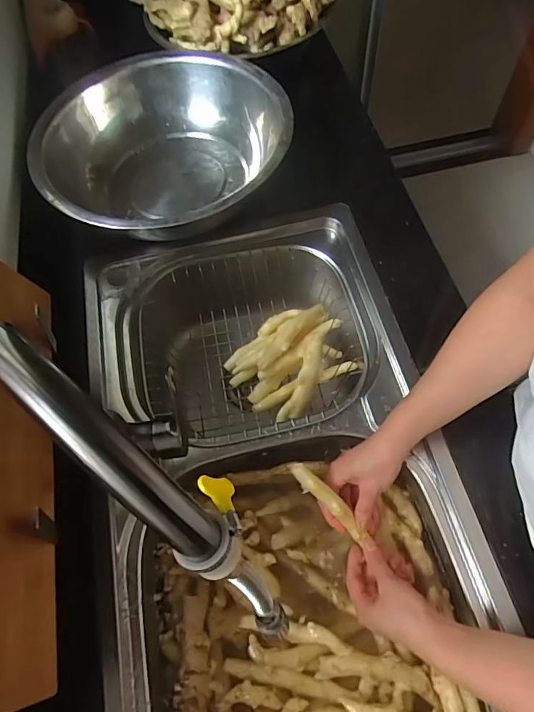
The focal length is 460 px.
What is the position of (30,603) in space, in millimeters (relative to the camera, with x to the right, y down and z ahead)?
(-192, 202, 378)

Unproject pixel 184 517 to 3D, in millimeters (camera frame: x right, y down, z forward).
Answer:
(-39, 76, 220)

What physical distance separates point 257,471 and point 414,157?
1532mm

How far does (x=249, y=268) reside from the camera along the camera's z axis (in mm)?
733

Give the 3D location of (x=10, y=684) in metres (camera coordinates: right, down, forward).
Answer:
(-0.186, 0.238, 0.337)

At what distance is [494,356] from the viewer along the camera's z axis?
0.435 meters

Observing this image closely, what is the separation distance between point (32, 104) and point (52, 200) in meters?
0.476

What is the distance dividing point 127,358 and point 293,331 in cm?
23.9

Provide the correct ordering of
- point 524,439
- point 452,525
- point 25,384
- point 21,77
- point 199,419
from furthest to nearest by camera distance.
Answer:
point 21,77
point 199,419
point 452,525
point 524,439
point 25,384

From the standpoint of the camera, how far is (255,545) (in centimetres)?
55.8

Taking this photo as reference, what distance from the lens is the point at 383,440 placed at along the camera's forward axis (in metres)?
0.499

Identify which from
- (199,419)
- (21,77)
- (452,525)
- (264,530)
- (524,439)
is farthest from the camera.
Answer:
(21,77)

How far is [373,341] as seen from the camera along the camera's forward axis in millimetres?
618

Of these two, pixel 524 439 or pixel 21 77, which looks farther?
pixel 21 77

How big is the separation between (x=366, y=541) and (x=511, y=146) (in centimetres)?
186.3

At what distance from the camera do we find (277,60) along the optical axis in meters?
0.791

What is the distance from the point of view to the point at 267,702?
483 millimetres

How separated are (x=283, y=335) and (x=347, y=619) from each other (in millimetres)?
373

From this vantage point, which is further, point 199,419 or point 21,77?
point 21,77

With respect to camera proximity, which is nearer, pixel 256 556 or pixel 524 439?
pixel 524 439

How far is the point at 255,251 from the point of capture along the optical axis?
0.714 meters

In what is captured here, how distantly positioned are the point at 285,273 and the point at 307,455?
12.01 inches

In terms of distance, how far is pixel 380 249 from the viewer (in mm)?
669
